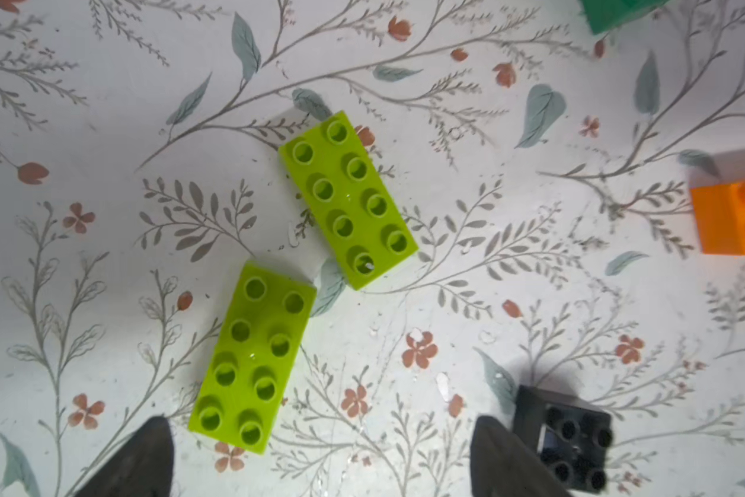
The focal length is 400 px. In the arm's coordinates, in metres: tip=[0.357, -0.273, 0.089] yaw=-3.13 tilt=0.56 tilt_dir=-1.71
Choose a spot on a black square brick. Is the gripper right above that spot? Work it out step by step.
Black square brick: pixel (563, 448)
Spot straight below the gripper: (310, 350)
Offset right in the image ≈ 0.107 m
Offset up in the image ≈ -0.036 m
Image right, in the arm's axes = (cos(yaw), sin(yaw)) = (cos(-3.13), sin(-3.13)) = (-1.000, -0.012)
Image up, in the arm's axes = (-sin(yaw), cos(yaw)) = (0.012, -1.000)
Move = offset right × image right + offset up × image up = 0.107 × (-1.000, -0.012) + (-0.036) × (0.012, -1.000) = (-0.107, 0.035) m
New position = tip + move = (0.357, -0.273) + (-0.107, 0.035) = (0.250, -0.238) m
Distance to move = √((-0.107)² + 0.035²) = 0.113 m
Lined up (within 0.02 m)? 0.113 ≥ 0.02, so no
